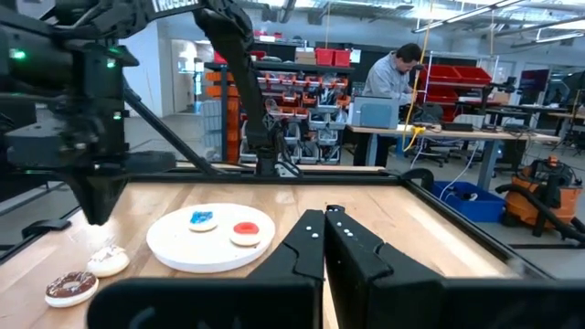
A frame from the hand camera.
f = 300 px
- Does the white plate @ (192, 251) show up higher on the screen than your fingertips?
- No.
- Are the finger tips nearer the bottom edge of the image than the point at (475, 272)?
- No.
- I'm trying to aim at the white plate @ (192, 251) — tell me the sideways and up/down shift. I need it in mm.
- Left by 158 mm; down by 209 mm.
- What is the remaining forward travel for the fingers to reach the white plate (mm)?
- 258 mm.
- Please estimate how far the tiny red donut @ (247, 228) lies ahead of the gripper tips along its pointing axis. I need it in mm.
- 309 mm.
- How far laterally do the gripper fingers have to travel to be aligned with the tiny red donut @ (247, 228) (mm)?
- Left by 86 mm.
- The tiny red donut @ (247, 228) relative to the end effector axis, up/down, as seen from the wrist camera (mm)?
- Down by 202 mm.
